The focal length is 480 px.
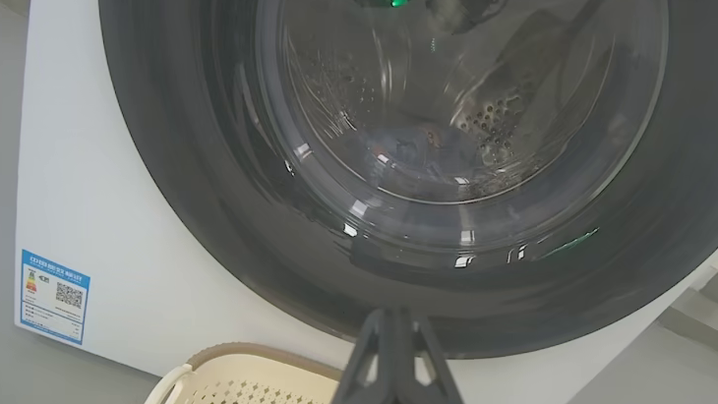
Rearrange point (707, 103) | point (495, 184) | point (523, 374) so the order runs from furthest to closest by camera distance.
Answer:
point (523, 374), point (495, 184), point (707, 103)

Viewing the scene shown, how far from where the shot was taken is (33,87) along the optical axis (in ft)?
1.27

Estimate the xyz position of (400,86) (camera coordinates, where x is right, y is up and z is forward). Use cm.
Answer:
(3.3, 8.6, 36.6)

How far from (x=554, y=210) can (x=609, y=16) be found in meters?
0.14

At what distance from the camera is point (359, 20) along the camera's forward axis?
0.35m

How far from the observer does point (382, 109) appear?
37.6 cm

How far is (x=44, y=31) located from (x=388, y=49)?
246mm

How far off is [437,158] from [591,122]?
12.0cm

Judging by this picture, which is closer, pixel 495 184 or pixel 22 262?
pixel 495 184

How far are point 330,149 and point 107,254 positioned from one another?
0.24 m

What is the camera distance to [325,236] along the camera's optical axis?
39.1 centimetres

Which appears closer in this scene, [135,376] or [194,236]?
[194,236]

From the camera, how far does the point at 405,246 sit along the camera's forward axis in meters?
0.40

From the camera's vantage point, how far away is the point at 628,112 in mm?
323

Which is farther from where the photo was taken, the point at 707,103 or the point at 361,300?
the point at 361,300

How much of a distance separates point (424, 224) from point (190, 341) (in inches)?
11.04

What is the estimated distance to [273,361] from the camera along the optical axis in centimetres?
47.9

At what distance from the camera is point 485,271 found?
1.266 feet

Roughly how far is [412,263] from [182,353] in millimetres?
281

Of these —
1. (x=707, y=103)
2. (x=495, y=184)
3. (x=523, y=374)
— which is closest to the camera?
(x=707, y=103)

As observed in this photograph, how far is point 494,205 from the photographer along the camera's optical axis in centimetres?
39.0

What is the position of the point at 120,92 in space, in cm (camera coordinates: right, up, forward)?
(-16.3, 7.5, 35.1)

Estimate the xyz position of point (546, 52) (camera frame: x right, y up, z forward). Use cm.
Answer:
(13.3, 10.6, 33.1)
